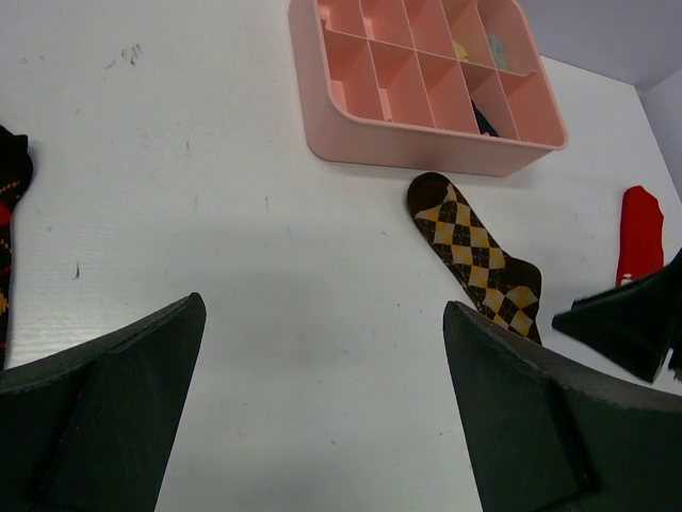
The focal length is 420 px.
If you were moving the tan argyle sock @ (503, 285) instead, would you move it right or left, as the camera sees it, to put it dead centre?
Answer: left
From the camera's perspective, if the gripper moves sideways to knock the tan argyle sock @ (503, 285) aside, is the gripper side closest to the tan argyle sock @ (503, 285) its left or right?
Answer: right
